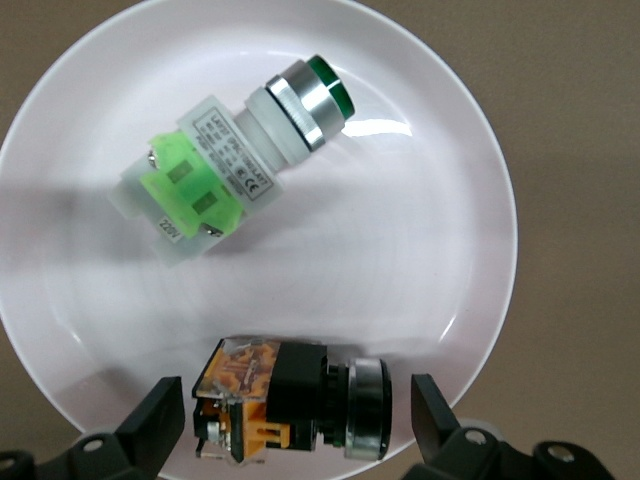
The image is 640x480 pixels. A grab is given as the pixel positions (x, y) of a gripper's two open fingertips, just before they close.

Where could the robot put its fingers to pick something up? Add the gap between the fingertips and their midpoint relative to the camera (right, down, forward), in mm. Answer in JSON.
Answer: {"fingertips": [[184, 89], [289, 223]], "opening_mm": 59, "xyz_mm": [-30, -29, 138]}

